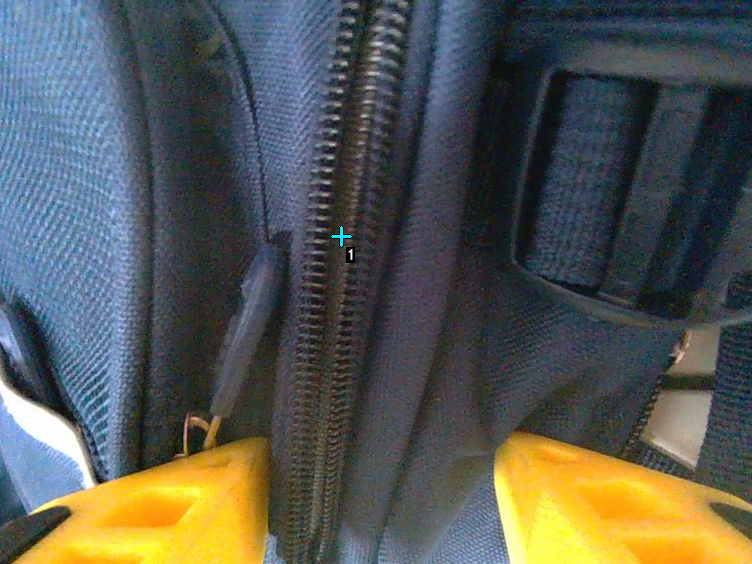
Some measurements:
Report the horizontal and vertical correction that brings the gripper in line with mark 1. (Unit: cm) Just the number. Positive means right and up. -0.7, +4.8
